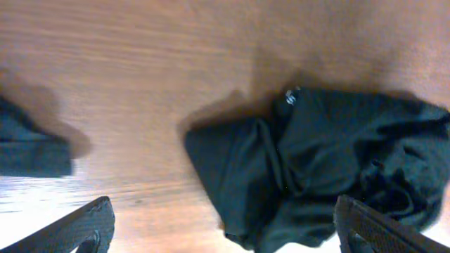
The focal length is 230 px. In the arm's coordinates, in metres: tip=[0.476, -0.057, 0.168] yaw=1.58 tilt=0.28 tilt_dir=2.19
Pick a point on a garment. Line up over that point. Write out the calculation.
Garment: pixel (356, 145)
Spot straight below the gripper: (188, 112)
Gap right in the picture: about 0.216 m
Gap up in the picture: about -0.049 m
Picture right, in the arm's axes = (cos(yaw), sin(yaw)) = (cos(1.58), sin(1.58)) = (-0.009, 1.000)
Picture up, in the arm's axes = (-sin(yaw), cos(yaw)) = (-1.000, -0.009)
Move = gap right * picture right + gap up * picture up = 0.216 * (-0.009, 1.000) + (-0.049) * (-1.000, -0.009) = (0.047, 0.216) m
Goal = tip + move = (0.476, -0.057) + (0.047, 0.216) = (0.523, 0.159) m
Distance to move = sqrt(0.047^2 + 0.216^2) = 0.221 m
Already lined up (within 0.02 m)? 0.221 >= 0.02, so no
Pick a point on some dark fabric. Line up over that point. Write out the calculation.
Dark fabric: pixel (35, 152)
Spot straight below the gripper: (188, 112)
Gap right in the picture: about -0.145 m
Gap up in the picture: about -0.027 m
Picture right, in the arm's axes = (cos(yaw), sin(yaw)) = (cos(1.58), sin(1.58)) = (-0.009, 1.000)
Picture up, in the arm's axes = (-sin(yaw), cos(yaw)) = (-1.000, -0.009)
Move = gap right * picture right + gap up * picture up = -0.145 * (-0.009, 1.000) + (-0.027) * (-1.000, -0.009) = (0.028, -0.145) m
Goal = tip + move = (0.476, -0.057) + (0.028, -0.145) = (0.504, -0.202) m
Distance to move = sqrt(0.028^2 + (-0.145)^2) = 0.148 m
Already lined up (within 0.02 m)? 0.148 >= 0.02, so no
